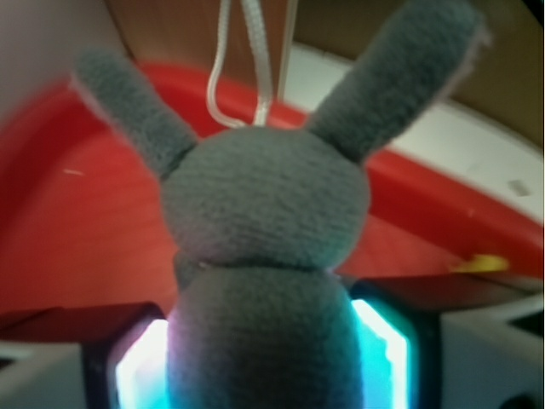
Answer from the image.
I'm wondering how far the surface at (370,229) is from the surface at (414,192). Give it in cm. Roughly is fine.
2 centimeters
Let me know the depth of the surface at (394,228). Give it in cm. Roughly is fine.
11 centimeters
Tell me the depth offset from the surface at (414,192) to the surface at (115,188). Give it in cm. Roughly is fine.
2 centimeters
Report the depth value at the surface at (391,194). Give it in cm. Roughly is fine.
10 centimeters
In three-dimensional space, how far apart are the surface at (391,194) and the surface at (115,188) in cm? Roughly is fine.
11 centimeters
